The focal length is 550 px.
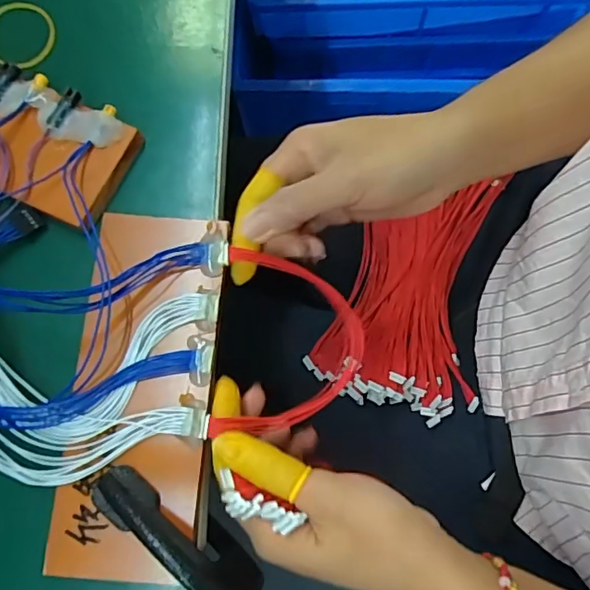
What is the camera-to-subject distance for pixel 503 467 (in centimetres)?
37.5

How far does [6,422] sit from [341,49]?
639 mm

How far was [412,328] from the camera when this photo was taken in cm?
42.8

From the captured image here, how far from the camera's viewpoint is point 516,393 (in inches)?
13.47

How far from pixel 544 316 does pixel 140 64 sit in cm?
30.5

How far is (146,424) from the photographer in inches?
11.15

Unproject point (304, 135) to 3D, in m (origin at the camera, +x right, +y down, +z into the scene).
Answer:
(0.006, -0.090, 0.324)

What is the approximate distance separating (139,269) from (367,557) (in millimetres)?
190

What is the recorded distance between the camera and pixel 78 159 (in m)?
0.337

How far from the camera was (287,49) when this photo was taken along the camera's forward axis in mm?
740

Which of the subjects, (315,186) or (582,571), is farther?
(582,571)

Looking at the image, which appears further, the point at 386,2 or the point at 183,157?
the point at 386,2

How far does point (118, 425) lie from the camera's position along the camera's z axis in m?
0.284

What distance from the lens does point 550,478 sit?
29.7 cm

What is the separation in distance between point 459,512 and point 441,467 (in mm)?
34

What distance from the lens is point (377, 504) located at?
0.258 metres

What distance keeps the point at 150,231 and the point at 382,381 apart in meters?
0.192

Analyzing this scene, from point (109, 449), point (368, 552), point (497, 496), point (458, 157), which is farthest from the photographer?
point (497, 496)

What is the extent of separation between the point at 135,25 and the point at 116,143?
3.84 inches

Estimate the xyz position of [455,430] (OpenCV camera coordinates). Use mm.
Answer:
(120, 102, 398)

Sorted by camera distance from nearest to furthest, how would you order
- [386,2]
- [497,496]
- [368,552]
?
1. [368,552]
2. [497,496]
3. [386,2]

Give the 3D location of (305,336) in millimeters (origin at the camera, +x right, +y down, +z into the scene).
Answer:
(9, 35, 438)

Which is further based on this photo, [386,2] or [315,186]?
[386,2]
